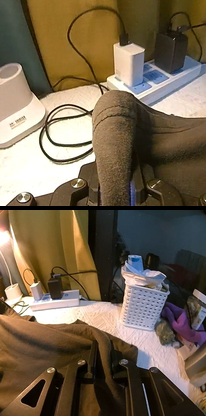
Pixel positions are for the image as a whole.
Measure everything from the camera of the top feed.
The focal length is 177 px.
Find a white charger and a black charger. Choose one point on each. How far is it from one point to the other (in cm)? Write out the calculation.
White charger: at (128, 62), depth ≈ 24.1 cm
Black charger: at (171, 52), depth ≈ 26.5 cm
Difference in the image plane ≈ 7.5 cm
Depth difference = 26.5 − 24.1 = 2.4 cm
Distance = √(difference in the image plane² + depth difference²) = √(7.5² + 2.4²) = 7.9 cm
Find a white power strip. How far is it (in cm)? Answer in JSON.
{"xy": [164, 79], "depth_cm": 27.7}
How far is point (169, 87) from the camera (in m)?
0.282
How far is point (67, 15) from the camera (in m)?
0.206
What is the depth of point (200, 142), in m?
0.132
